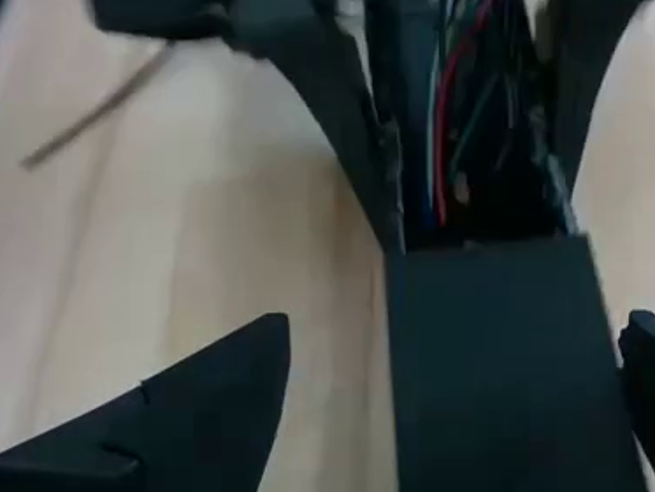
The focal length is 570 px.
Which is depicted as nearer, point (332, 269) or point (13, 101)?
point (332, 269)

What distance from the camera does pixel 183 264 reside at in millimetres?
207

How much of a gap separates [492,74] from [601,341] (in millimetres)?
82

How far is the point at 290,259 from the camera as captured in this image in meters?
0.200

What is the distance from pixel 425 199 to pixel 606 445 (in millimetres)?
81

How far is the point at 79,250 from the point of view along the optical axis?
21.8 cm

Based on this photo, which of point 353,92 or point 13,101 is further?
point 13,101

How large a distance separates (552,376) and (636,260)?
0.299 ft

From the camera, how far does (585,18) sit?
138 millimetres

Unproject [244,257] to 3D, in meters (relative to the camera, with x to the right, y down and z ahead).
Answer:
(-0.027, 0.004, 0.204)

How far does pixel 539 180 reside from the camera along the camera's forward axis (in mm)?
150

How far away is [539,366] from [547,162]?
6.6 cm

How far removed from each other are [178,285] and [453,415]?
4.84 inches

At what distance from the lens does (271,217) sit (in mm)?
209

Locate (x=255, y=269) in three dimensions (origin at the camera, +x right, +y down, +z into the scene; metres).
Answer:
(-0.024, 0.008, 0.200)

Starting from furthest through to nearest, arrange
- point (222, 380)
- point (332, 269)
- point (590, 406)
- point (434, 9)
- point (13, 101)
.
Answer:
point (13, 101) → point (332, 269) → point (434, 9) → point (590, 406) → point (222, 380)

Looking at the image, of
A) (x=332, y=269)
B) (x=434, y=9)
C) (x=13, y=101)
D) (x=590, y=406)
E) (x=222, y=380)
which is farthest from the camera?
(x=13, y=101)

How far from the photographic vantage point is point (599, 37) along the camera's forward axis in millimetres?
140

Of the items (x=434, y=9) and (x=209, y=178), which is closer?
(x=434, y=9)

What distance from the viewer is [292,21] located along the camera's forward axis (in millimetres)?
145

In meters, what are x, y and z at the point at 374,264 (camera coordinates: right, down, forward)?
(0.016, 0.006, 0.191)

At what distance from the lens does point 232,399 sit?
0.082 meters

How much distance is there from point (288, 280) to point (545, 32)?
0.362 ft
